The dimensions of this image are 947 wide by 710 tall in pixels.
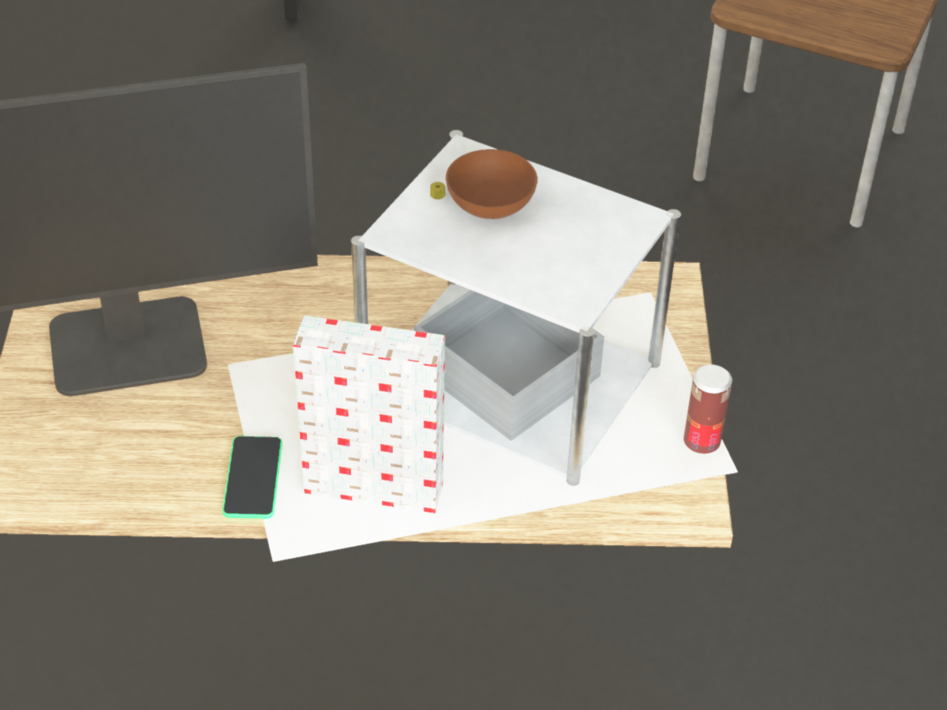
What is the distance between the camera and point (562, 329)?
256.4 centimetres

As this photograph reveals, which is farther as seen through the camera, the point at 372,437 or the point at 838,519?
the point at 838,519

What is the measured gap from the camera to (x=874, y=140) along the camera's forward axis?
3831 mm

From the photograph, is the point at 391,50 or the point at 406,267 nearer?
the point at 406,267

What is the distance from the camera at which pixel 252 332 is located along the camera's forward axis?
2626 mm

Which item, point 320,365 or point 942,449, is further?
point 942,449

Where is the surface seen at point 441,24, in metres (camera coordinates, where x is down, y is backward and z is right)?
(-0.857, -4.540, -0.083)

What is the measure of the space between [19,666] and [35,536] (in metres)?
0.30

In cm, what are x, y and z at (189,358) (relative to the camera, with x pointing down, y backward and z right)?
(0.5, -257.1, -41.7)

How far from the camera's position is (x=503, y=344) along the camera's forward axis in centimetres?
260.3

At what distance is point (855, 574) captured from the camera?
10.846 ft

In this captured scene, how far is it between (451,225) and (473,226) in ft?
0.10

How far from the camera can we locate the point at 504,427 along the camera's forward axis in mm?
2466

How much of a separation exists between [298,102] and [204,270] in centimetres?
31.5

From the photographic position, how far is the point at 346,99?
14.127 feet

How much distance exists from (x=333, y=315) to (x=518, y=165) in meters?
0.42

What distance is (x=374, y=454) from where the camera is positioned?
7.617 ft
